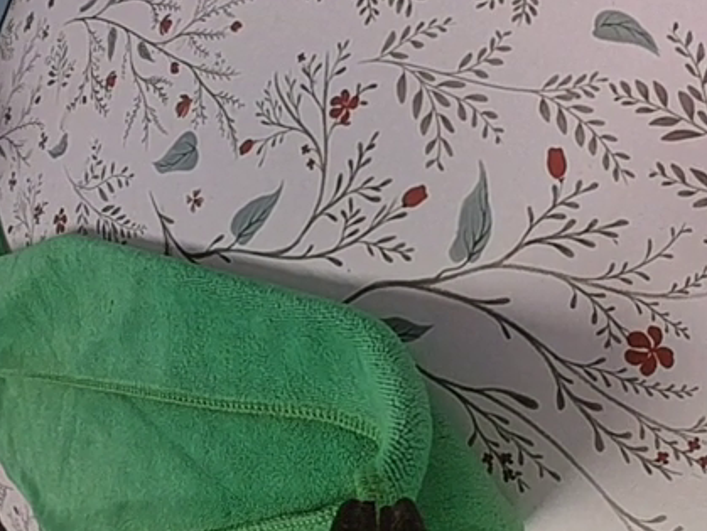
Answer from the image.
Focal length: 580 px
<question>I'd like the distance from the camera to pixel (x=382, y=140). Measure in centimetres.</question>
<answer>The camera is 20.3 cm from pixel (x=382, y=140).</answer>
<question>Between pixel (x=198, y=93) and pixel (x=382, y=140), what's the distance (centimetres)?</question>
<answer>10.8 cm</answer>
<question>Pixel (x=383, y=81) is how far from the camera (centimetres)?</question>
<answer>20.3 cm or so.</answer>
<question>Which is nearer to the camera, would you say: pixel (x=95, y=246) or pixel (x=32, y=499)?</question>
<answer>Pixel (x=95, y=246) is nearer the lens.</answer>
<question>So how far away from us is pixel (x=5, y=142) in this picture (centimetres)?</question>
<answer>Roughly 39.1 cm from the viewpoint.</answer>
